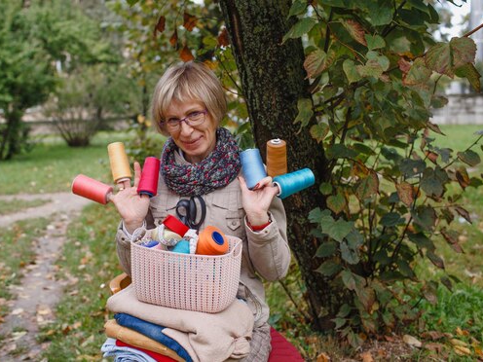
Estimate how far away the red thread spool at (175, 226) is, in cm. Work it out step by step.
Opposite edges: (164, 218), (185, 233)
Physical size ≈ 9.1 cm
Apparent size = √((185 - 164)² + (233 - 218)²) = 26 px
Focal length ≈ 550 px
Depth = focal length · physical size / apparent size = 550 · 9.1 / 26 = 192.5 cm
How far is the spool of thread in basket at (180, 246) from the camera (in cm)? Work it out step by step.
Opposite edges: (170, 249), (189, 249)
Physical size ≈ 6.5 cm
Apparent size = 189 - 170 = 19 px
Depth = focal length · physical size / apparent size = 550 · 6.5 / 19 = 188.2 cm
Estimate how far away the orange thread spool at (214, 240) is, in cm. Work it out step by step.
Opposite edges: (196, 243), (228, 243)
Physical size ≈ 10.6 cm
Apparent size = 228 - 196 = 32 px
Depth = focal length · physical size / apparent size = 550 · 10.6 / 32 = 182.2 cm
